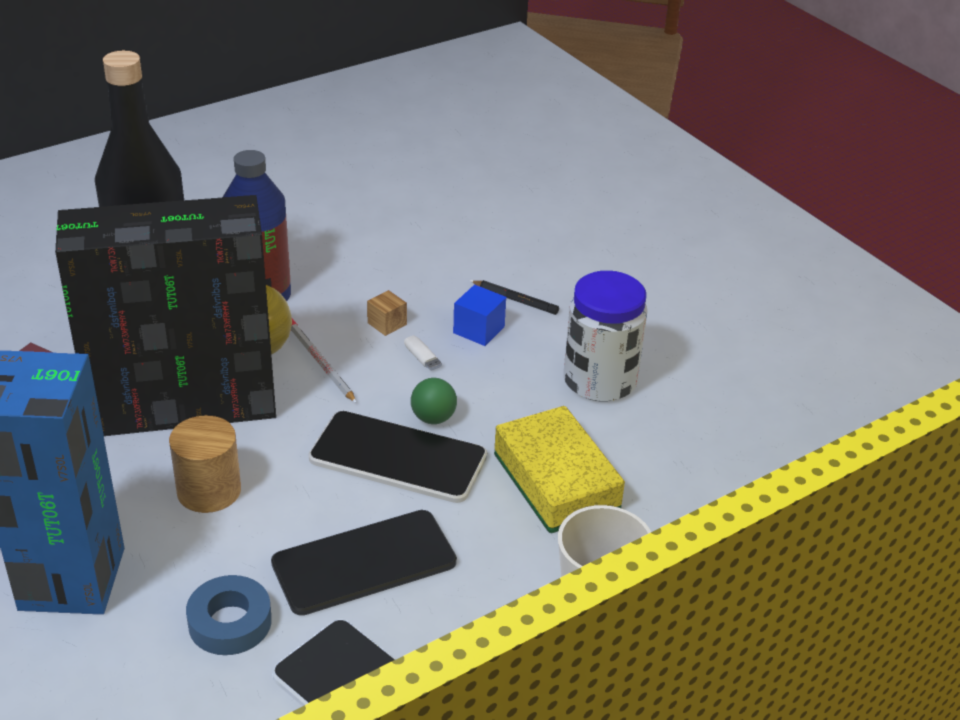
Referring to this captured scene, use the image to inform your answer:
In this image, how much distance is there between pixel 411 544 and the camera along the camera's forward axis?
112.9cm

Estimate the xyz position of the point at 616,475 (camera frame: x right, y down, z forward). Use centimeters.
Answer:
(11.6, 9.8, 116.2)

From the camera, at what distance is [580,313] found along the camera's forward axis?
1.243m

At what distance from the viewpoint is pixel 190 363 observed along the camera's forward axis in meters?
1.196

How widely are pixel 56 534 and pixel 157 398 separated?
0.732ft

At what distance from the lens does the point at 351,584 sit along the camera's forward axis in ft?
3.586

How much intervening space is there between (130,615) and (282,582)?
120 mm

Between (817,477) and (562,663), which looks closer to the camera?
(562,663)

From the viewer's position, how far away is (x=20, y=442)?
95.6cm

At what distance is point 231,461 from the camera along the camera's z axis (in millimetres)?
1143

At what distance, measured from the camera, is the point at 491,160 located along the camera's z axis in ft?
5.333

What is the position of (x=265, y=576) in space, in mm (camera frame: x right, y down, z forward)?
(-174, 176, 1107)

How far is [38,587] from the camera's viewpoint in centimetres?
105.1

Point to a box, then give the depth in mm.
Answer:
[55,486], 982 mm

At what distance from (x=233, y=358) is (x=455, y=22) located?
0.819 meters

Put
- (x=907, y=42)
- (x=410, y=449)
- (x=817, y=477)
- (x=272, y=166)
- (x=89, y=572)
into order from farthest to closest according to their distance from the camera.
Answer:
(x=907, y=42), (x=272, y=166), (x=410, y=449), (x=89, y=572), (x=817, y=477)

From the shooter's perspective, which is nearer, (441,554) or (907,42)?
(441,554)

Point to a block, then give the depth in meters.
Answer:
(479, 315), 1.330 meters

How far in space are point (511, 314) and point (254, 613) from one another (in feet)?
1.524
